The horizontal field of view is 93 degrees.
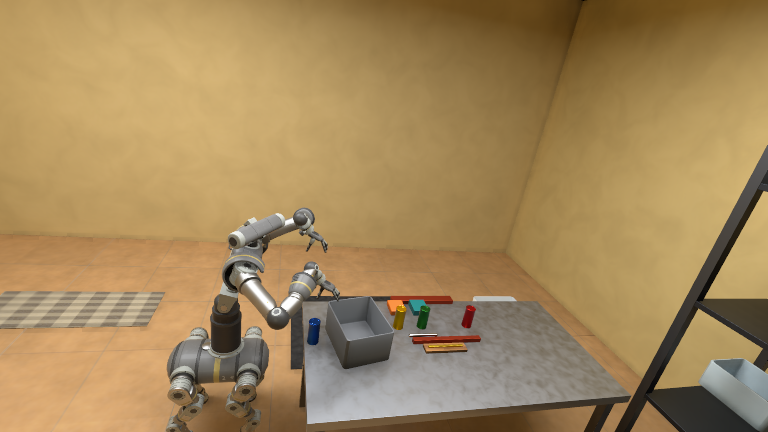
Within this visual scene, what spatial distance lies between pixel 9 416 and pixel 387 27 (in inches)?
167.54

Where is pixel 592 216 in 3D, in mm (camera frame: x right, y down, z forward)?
(2238, 5, 3956)

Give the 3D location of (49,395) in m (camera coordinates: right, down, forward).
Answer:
(-2.091, 1.122, 2.303)

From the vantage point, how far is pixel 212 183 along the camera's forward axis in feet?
13.58

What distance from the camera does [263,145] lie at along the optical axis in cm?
410.2

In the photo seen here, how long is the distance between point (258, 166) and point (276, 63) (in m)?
1.12

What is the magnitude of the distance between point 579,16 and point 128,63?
16.005 feet

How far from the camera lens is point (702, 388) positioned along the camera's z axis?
228.9 centimetres

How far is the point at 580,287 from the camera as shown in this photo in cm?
405.6

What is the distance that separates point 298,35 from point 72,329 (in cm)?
324.5

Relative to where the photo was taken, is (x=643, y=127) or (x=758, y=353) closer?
(x=758, y=353)

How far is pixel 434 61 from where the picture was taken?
415.9cm

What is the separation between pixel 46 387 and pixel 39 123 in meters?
2.61

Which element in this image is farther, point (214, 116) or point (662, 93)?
point (214, 116)

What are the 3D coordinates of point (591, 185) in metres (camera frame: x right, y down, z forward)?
(2.249, -0.331, 3.993)

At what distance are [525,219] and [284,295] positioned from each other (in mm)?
3324

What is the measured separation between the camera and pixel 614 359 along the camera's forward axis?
3516 millimetres

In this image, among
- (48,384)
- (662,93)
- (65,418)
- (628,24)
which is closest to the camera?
(65,418)

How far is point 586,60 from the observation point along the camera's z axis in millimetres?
4166

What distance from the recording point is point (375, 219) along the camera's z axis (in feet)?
15.63

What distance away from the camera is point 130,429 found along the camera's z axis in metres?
2.19

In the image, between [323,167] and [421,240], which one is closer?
[323,167]

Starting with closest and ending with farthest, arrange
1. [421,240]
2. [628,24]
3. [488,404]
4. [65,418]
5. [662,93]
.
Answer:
[488,404] < [65,418] < [662,93] < [628,24] < [421,240]
